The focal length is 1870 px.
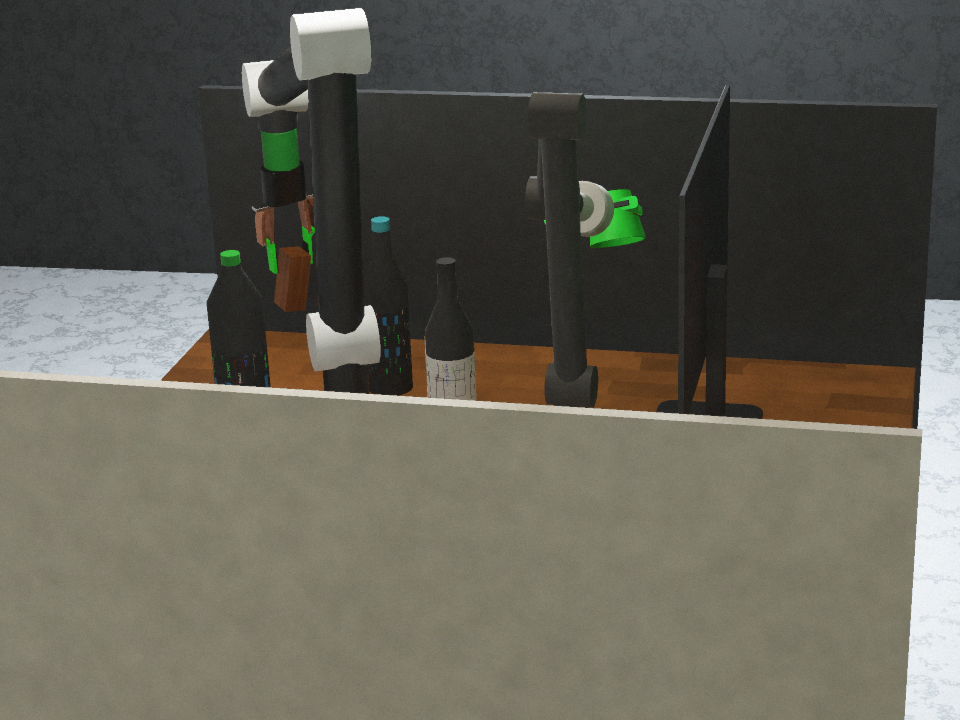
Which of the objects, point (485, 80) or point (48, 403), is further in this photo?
point (485, 80)

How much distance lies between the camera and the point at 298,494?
241.9cm

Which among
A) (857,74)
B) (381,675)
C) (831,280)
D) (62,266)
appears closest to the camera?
(381,675)

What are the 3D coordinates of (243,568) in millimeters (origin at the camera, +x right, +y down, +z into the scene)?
(-314, 277, 2485)

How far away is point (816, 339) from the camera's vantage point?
3282 mm

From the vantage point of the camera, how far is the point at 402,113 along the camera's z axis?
329.2 centimetres

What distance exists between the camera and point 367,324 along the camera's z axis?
285.2 centimetres

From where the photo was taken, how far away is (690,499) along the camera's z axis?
7.515ft

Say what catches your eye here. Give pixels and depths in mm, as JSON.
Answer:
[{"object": "monitor", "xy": [705, 276], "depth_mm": 2811}, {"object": "bottle", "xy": [389, 316], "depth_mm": 3082}]

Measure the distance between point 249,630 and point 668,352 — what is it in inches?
44.21

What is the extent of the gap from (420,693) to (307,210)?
1096 millimetres

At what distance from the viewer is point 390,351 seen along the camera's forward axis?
3106 millimetres

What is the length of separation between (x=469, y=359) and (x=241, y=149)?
2.447 ft

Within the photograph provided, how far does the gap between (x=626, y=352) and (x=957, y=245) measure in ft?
9.41

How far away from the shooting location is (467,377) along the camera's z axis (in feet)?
9.55

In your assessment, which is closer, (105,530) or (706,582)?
(706,582)

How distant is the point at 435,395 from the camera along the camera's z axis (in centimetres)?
292.3

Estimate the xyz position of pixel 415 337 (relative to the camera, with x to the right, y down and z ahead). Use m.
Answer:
(-0.119, -0.042, 3.462)
